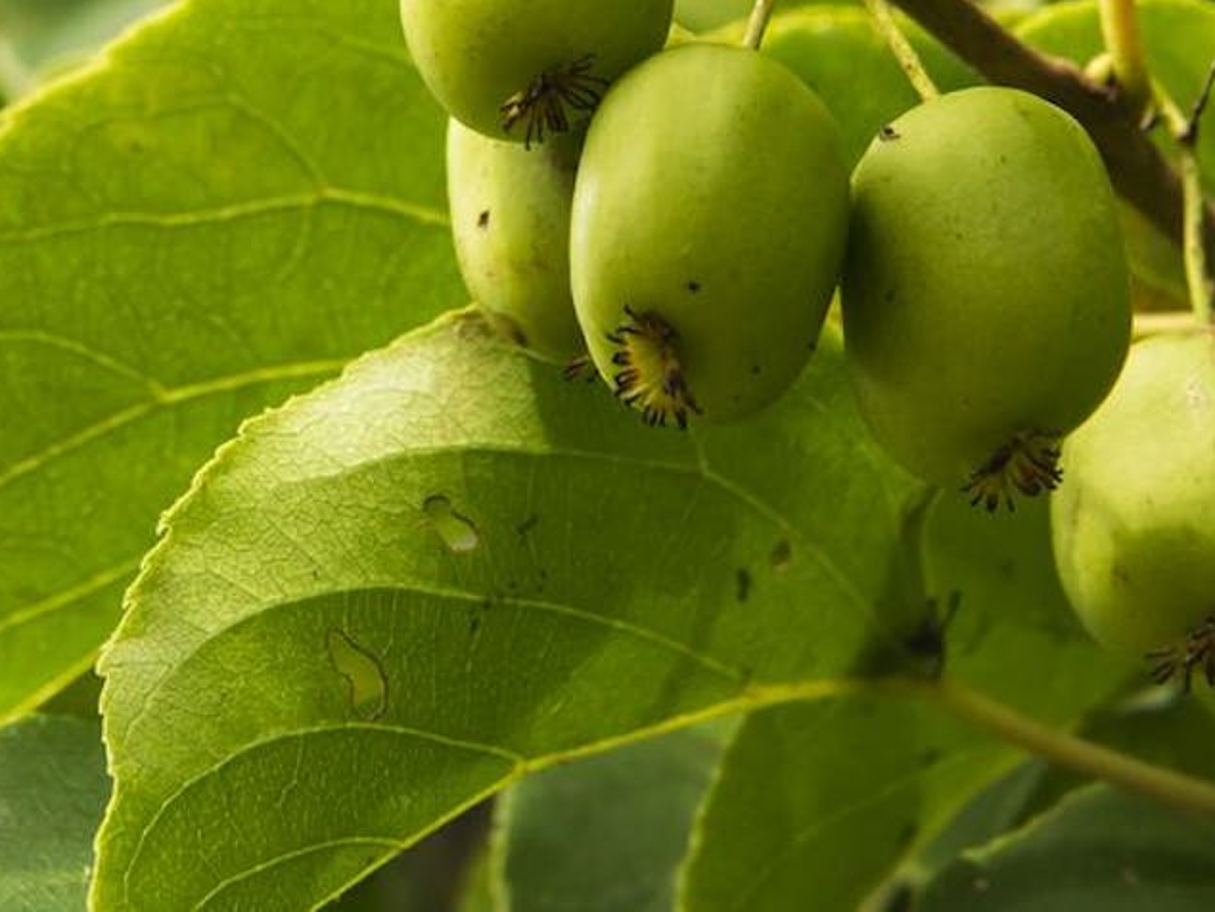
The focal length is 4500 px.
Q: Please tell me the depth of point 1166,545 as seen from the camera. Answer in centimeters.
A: About 29.6 centimetres
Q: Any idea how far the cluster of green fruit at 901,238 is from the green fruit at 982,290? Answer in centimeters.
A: About 0.8 centimetres
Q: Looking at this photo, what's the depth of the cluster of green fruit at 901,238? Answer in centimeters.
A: About 29.4 centimetres
